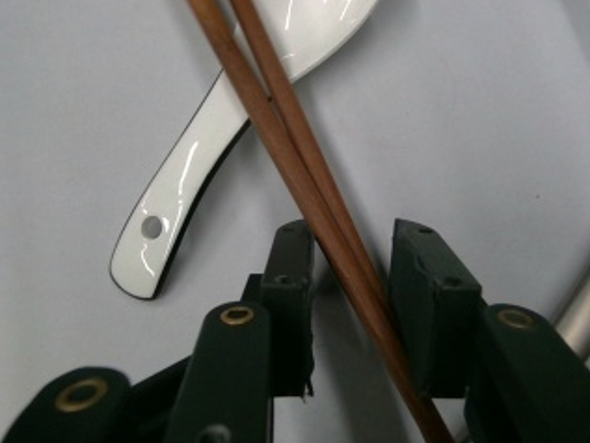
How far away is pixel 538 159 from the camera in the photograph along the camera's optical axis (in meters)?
0.116

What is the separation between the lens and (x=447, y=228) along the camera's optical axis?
113mm

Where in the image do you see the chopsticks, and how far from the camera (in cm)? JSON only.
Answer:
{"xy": [291, 120], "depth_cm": 9.4}

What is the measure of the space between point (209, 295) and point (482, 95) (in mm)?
101

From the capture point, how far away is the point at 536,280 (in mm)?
107

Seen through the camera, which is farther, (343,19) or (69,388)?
(343,19)

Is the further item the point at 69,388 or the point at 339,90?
the point at 339,90

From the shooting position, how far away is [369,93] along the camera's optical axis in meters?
0.126

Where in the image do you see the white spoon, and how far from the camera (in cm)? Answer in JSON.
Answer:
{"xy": [200, 149], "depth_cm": 11.0}

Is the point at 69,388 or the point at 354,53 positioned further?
the point at 354,53

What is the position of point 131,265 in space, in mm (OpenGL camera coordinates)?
(-45, -12, -113)

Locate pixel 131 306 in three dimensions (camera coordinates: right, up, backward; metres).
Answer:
(-0.046, -0.024, -0.115)

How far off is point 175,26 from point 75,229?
7.4cm

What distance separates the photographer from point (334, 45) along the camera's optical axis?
0.117 meters

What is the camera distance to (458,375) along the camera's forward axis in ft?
0.229

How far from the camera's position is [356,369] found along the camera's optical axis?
0.347 feet

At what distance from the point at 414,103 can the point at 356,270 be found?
0.063 metres

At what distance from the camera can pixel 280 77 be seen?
0.345 ft

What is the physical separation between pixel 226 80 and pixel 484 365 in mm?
84
